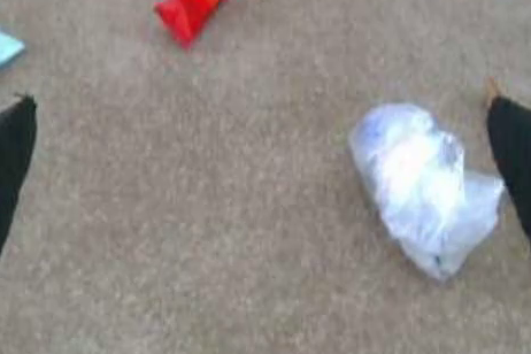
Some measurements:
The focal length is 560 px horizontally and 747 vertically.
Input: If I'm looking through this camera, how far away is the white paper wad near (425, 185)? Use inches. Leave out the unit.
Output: 16.0
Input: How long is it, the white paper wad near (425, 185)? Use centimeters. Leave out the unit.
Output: 12.7
